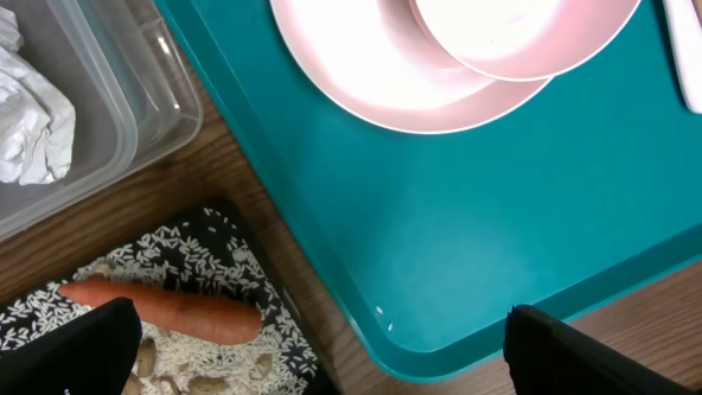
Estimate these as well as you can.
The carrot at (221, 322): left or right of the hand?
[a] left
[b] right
[a] left
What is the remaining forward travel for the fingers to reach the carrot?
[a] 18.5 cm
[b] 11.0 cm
[b] 11.0 cm
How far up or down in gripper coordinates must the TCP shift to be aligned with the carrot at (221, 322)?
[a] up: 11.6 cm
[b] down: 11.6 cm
[b] down: 11.6 cm
